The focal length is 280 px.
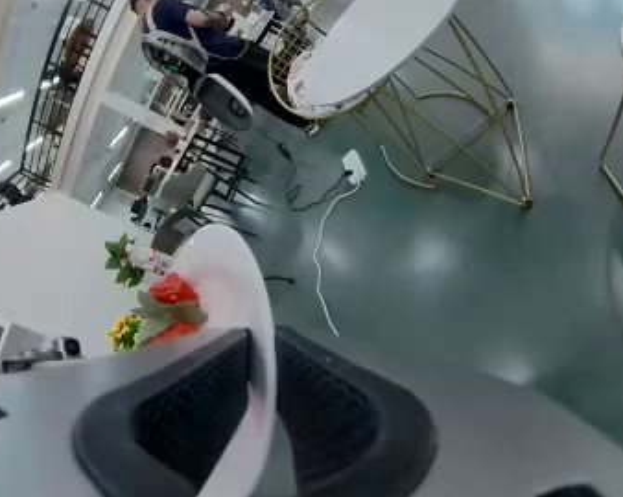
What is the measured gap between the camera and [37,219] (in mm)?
2214

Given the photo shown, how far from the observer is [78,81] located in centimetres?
331.5

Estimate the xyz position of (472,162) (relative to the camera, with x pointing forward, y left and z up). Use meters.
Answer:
(0.911, -0.583, 0.283)

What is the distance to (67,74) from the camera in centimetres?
311.2

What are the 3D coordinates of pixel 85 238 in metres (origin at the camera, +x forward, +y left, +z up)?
(2.536, 2.527, 0.021)

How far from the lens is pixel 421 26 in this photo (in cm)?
35.7

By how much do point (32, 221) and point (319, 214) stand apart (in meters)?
3.145

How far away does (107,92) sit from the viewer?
10.837ft

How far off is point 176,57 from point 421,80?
54.74 inches

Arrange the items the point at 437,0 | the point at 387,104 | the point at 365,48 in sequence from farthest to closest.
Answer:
the point at 387,104 → the point at 365,48 → the point at 437,0

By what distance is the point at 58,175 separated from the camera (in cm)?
391.3

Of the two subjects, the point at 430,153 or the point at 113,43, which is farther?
the point at 113,43

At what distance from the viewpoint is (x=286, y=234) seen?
1744 mm

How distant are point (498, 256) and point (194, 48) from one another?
5.770ft

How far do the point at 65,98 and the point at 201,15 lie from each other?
455.7cm

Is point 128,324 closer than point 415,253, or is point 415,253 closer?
point 128,324

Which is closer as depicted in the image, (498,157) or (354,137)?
(498,157)

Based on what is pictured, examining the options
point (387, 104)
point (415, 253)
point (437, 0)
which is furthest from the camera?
point (387, 104)

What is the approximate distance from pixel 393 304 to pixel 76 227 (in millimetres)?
3382

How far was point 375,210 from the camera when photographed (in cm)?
122.5

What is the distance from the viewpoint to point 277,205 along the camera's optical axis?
198.4 centimetres

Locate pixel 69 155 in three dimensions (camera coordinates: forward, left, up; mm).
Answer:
(3778, 4485, 1583)

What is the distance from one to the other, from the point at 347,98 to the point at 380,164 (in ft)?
2.818
